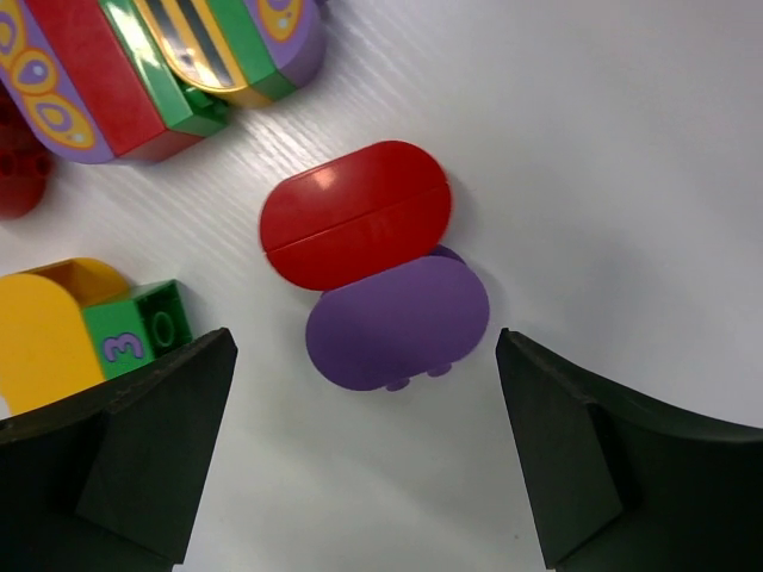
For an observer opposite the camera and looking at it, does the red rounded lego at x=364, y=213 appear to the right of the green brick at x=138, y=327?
no
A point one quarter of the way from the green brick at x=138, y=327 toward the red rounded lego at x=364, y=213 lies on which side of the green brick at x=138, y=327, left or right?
right
